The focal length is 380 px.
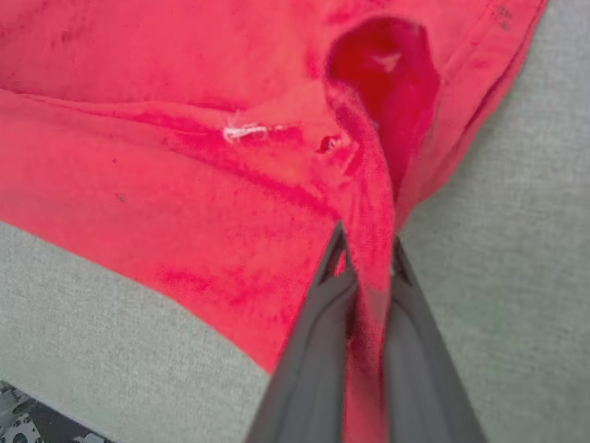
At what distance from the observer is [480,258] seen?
13.8 centimetres

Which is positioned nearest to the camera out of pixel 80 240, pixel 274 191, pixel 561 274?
pixel 561 274

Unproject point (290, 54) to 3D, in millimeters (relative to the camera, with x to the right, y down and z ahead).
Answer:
(-2, -77, 170)

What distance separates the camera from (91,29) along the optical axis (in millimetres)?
215

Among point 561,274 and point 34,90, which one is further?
point 34,90

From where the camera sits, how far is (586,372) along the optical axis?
0.407 feet

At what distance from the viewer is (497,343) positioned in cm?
13.6

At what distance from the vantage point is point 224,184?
0.561 feet

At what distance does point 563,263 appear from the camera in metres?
0.128

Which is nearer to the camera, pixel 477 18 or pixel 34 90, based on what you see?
pixel 477 18

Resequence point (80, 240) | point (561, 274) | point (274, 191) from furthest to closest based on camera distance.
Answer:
point (80, 240)
point (274, 191)
point (561, 274)

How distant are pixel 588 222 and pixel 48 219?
25.2 centimetres

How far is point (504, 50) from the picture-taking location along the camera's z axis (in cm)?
13.6

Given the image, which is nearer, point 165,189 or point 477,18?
point 477,18

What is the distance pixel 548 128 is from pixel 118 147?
18.7 centimetres

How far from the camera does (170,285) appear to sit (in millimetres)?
189

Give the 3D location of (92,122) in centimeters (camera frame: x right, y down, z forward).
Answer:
(-9.7, -4.8, 19.3)

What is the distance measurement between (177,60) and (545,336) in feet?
0.686

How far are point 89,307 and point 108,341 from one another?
0.020 metres

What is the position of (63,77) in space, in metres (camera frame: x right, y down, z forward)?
(-0.127, -0.080, 0.220)

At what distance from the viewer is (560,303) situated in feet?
0.420

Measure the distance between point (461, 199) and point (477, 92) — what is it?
0.043 meters

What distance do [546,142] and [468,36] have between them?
5.4cm
